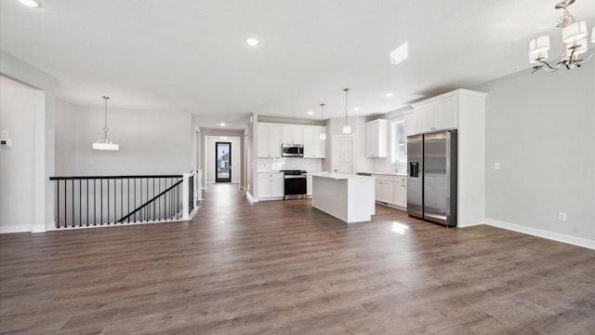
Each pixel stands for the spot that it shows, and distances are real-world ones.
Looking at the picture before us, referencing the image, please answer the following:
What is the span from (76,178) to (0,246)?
1317 millimetres

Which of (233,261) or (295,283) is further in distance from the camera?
(233,261)

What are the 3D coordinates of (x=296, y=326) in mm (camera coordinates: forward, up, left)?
(1658, -1162, 10)

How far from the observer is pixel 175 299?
1980 mm

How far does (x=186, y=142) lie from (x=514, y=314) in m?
7.54

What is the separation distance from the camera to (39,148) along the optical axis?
388cm

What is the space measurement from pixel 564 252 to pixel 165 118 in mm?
8803

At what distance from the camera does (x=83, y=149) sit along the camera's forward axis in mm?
6207

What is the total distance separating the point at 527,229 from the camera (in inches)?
149

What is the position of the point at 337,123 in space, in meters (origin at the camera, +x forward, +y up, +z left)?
(7.60, 1.48, -1.36)

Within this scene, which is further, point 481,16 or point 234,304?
point 481,16

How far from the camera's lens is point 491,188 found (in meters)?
4.31

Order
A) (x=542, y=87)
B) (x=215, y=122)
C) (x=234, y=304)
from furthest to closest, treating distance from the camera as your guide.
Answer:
(x=215, y=122), (x=542, y=87), (x=234, y=304)

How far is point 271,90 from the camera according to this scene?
4.75m

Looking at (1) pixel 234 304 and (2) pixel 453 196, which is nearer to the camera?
(1) pixel 234 304

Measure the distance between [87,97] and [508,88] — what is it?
871 centimetres

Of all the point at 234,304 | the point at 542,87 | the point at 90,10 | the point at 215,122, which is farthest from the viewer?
the point at 215,122

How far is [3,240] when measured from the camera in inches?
135

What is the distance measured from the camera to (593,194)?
3.11 metres

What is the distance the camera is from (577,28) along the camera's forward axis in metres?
1.89

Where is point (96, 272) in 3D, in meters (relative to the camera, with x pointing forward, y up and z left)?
(2.47, -1.14, 2.20)

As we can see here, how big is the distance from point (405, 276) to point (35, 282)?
3.74m

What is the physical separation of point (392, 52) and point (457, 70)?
1500mm
